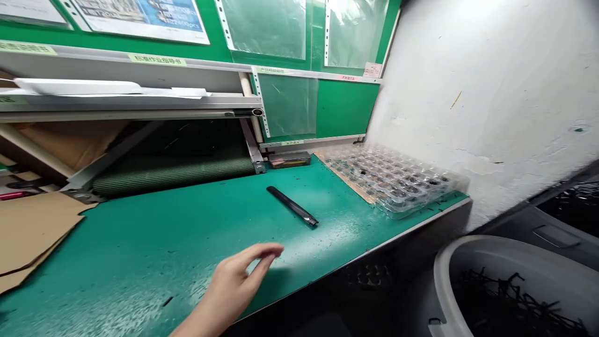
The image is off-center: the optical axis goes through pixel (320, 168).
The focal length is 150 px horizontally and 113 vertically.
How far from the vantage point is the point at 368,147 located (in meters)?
0.810

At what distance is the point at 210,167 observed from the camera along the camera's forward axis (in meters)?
0.534

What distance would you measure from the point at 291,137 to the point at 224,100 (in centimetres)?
63.8

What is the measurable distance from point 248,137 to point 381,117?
27.52 inches

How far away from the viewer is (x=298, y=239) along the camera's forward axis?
36.7 cm

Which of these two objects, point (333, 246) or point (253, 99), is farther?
point (253, 99)

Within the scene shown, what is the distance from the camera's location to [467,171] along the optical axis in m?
0.539

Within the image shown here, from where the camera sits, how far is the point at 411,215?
454 millimetres

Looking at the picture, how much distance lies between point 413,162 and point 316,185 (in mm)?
441

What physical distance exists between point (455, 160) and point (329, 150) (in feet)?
1.650

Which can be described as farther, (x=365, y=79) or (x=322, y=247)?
(x=365, y=79)

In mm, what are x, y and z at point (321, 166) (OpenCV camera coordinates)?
(7, -12, 698)

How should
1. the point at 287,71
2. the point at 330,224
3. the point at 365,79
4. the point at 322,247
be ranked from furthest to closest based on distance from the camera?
the point at 365,79 → the point at 287,71 → the point at 330,224 → the point at 322,247

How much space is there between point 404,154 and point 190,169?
2.895 feet

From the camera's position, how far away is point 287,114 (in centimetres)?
59.4

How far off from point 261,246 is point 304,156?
1.704ft

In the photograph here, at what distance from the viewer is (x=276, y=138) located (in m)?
0.942

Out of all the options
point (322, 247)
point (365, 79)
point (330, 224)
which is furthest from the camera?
point (365, 79)

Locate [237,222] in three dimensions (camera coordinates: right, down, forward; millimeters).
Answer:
(-223, 197, 404)

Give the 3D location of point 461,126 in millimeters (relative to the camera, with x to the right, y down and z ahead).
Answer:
(497, -193, 521)

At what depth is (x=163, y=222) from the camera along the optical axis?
15.50 inches

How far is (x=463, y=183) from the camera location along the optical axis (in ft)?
1.865

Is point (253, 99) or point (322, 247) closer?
point (322, 247)
